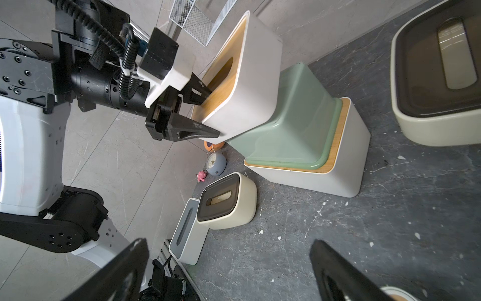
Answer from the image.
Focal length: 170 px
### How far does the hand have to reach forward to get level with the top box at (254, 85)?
I'd say 142 millimeters.

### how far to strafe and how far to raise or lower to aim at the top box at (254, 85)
Jog 25 millimeters right and 64 millimeters up.

